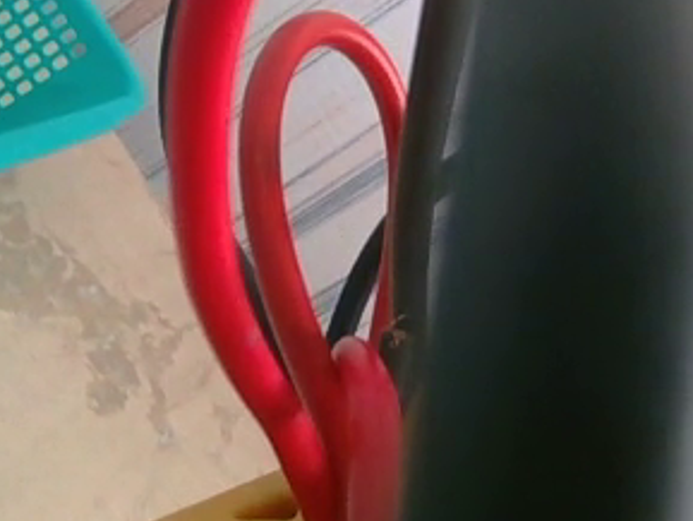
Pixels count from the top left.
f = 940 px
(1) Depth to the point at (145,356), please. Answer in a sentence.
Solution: I'd estimate 63.4 cm.
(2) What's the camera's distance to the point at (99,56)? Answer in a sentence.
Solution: It's about 57.1 cm away.
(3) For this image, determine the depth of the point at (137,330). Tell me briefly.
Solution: Somewhere near 64.0 cm.
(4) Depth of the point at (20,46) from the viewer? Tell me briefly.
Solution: About 57.3 cm from the camera.
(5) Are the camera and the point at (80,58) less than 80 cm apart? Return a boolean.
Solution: true
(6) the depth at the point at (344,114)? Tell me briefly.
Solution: 78.2 cm.
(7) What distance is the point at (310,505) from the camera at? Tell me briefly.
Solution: 7.6 cm.
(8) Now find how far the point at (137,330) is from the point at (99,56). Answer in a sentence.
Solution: The distance is about 18.4 cm.
